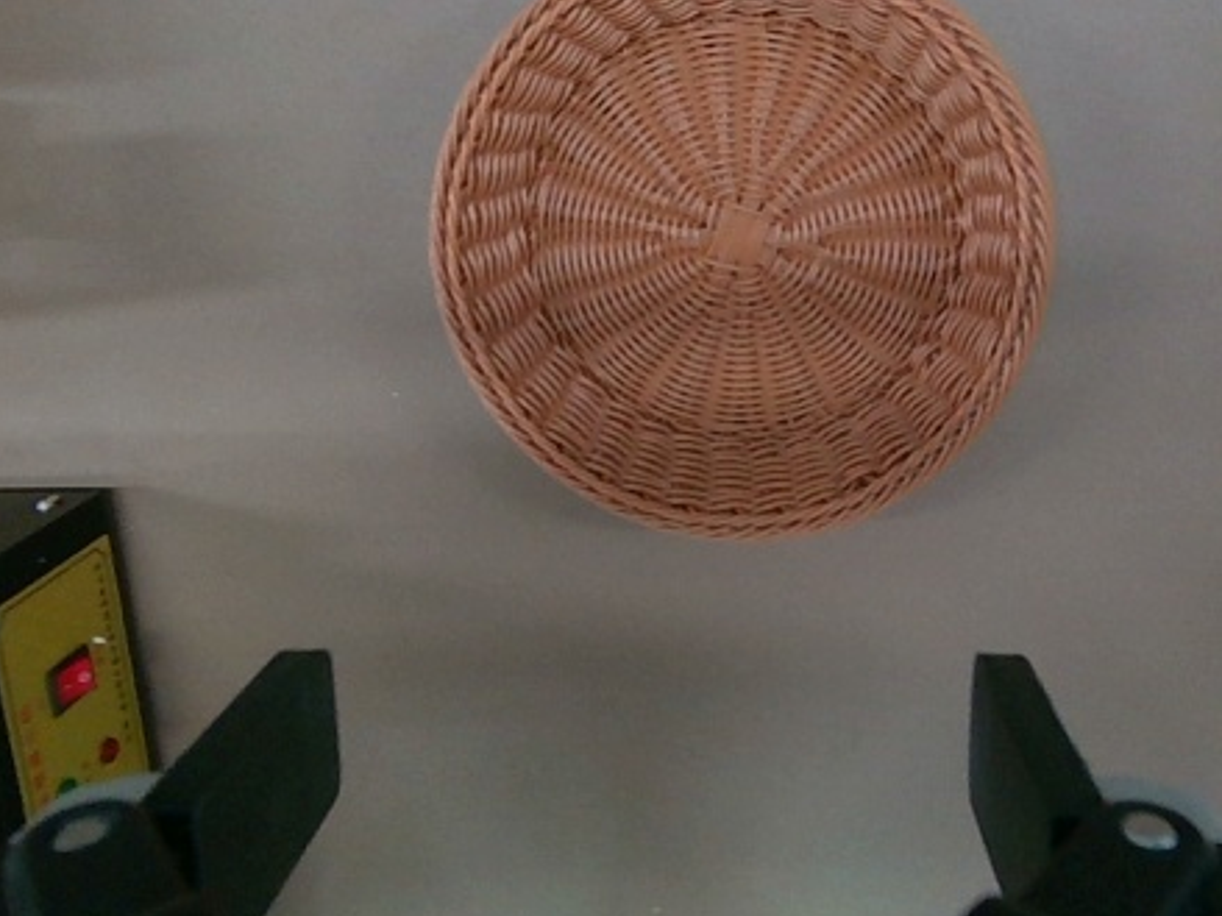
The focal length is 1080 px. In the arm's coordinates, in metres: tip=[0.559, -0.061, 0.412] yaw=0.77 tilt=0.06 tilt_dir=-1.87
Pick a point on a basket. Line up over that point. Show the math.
Basket: at (741, 226)
Spot straight below the gripper: (756, 274)
Error right in the picture ≈ -0.007 m
Error up in the picture ≈ 0.024 m
Picture right, in the arm's axes = (cos(yaw), sin(yaw)) = (cos(0.77), sin(0.77)) = (0.718, 0.696)
Picture up, in the arm's axes = (-sin(yaw), cos(yaw)) = (-0.696, 0.718)
Move = error right · picture right + error up · picture up = -0.007 · (0.718, 0.696) + 0.024 · (-0.696, 0.718) = (-0.022, 0.012) m
Goal = tip + move = (0.559, -0.061) + (-0.022, 0.012) = (0.537, -0.049) m
Length of the move = √((-0.022)² + 0.012²) = 0.025 m
Lined up before the move (within 0.02 m)? 0.025 ≥ 0.02, so no
